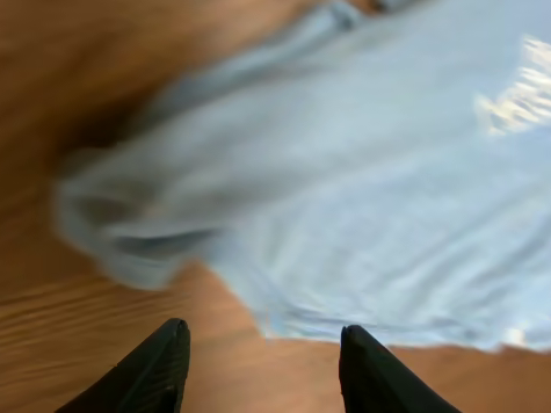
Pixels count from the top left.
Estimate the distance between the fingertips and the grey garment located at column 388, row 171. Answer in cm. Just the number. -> 16.2
